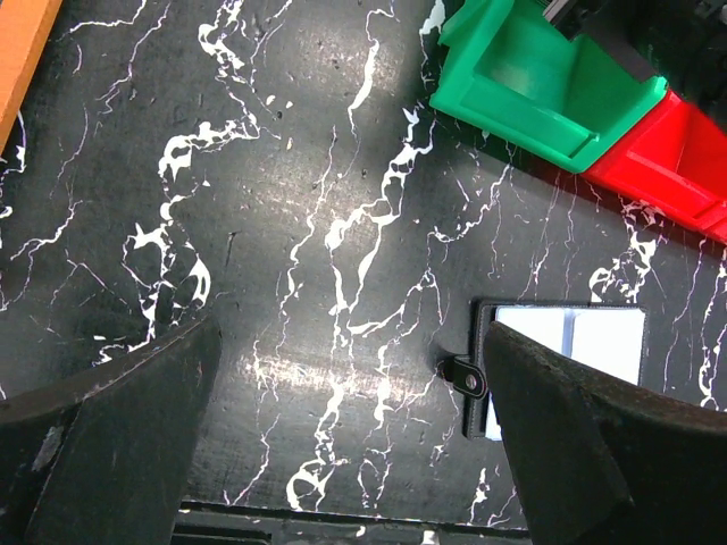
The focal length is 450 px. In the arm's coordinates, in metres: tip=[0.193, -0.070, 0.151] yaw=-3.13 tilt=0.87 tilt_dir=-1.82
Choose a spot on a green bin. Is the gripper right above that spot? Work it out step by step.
Green bin: at (543, 91)
Going straight down, the gripper lands at: (290, 296)
Offset right in the picture: about 0.184 m
Offset up in the picture: about 0.147 m
Picture right, in the arm's axes = (cos(yaw), sin(yaw)) = (cos(-3.13), sin(-3.13)) = (-1.000, -0.012)
Picture up, in the arm's axes = (-sin(yaw), cos(yaw)) = (0.012, -1.000)
Move = offset right * picture right + offset up * picture up = 0.184 * (-1.000, -0.012) + 0.147 * (0.012, -1.000) = (-0.182, -0.149) m
Goal = tip + move = (0.193, -0.070) + (-0.182, -0.149) = (0.011, -0.219) m
Length of the move = sqrt((-0.182)^2 + (-0.149)^2) = 0.235 m
Lined up (within 0.02 m)? 0.235 >= 0.02, so no
